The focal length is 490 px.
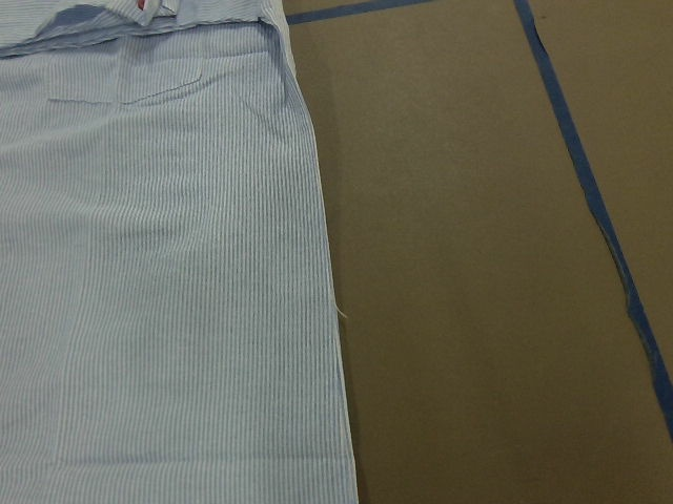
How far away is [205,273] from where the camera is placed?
0.293 m

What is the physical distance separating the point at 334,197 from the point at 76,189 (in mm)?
172

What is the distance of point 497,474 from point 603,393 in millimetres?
71

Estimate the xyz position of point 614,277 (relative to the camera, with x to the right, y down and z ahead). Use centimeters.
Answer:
(15.9, 1.6, 27.9)

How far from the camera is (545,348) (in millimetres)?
268

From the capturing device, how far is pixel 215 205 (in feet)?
1.016

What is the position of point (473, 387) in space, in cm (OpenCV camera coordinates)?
(7.3, 7.4, 26.2)

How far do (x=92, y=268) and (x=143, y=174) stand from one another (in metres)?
0.069

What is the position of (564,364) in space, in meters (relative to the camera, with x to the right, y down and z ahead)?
(0.123, 0.062, 0.264)

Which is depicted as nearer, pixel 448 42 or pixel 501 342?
pixel 501 342

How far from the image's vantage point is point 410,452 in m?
0.253

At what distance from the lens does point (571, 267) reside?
0.283 meters

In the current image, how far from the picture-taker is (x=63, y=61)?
35.6 cm

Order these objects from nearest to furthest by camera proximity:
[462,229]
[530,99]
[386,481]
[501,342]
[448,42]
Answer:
[386,481] < [501,342] < [462,229] < [530,99] < [448,42]

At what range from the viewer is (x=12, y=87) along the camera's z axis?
352 mm

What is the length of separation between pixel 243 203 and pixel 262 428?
0.136 meters

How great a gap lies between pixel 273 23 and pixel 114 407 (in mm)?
269

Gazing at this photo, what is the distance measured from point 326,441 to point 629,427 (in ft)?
0.514

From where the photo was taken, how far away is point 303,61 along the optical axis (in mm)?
350

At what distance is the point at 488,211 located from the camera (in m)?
0.299

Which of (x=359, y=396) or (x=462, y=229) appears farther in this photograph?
(x=462, y=229)

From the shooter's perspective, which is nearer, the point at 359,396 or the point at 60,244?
the point at 359,396

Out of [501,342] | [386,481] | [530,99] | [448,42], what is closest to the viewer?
[386,481]
